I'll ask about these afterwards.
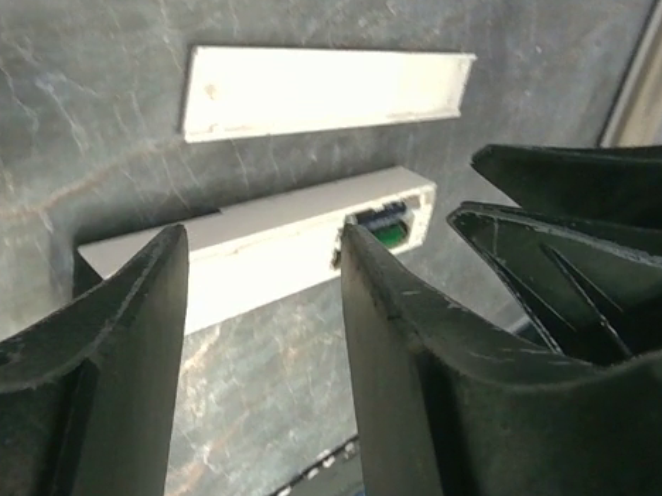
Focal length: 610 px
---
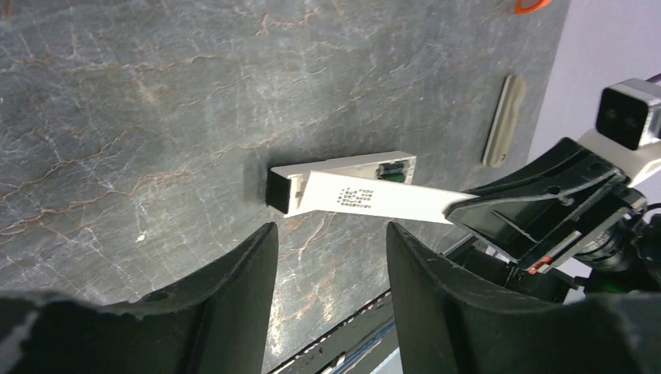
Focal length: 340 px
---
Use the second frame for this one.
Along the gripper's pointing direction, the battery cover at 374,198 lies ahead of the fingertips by 6.3cm.
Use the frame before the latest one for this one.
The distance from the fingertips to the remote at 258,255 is 4.7cm.
